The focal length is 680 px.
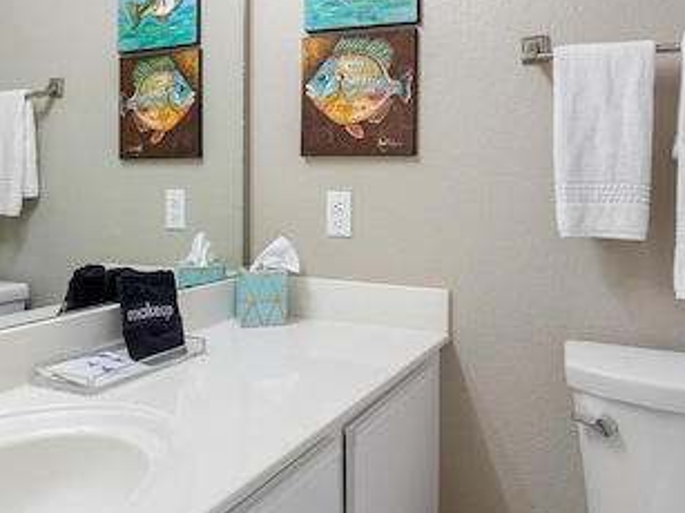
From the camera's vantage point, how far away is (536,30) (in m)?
1.44

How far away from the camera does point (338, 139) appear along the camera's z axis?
1.66 meters

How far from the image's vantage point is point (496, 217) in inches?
60.4

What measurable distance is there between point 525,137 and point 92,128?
93 centimetres

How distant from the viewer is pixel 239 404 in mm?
1122

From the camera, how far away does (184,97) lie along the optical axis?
1639mm

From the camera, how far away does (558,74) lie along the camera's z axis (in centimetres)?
134

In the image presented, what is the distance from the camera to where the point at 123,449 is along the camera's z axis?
1.01 m

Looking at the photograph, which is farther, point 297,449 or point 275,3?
point 275,3

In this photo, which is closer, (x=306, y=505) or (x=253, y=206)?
(x=306, y=505)

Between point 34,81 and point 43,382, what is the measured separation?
0.54 metres

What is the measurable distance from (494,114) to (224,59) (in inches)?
27.8

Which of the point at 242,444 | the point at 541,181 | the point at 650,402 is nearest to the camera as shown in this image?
the point at 242,444

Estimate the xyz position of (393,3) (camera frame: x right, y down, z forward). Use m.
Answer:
(0.12, -0.61, 1.55)

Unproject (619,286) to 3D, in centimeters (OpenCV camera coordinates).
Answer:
(59, 6, 144)

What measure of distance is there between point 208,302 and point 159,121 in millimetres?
447

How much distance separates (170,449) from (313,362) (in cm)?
45

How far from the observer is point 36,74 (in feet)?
4.04

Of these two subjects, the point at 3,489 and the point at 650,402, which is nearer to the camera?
the point at 3,489

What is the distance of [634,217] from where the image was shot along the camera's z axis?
4.30ft

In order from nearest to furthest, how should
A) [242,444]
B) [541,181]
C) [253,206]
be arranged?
[242,444] → [541,181] → [253,206]

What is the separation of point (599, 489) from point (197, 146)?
1.16m

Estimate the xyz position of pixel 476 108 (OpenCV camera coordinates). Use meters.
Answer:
(0.31, -0.34, 1.52)
